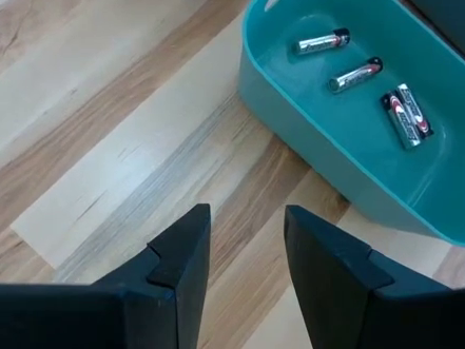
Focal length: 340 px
Which gripper side, left or right, should face away from the silvery-and-dark battery at column 314, row 44 for a sideways push, as the camera sees it?
A: right
B: left
B: left

Suppose the left side of the image were blacked out. Would the silvery-and-dark battery at column 314, row 44 be hidden?
A: yes
B: no
B: no

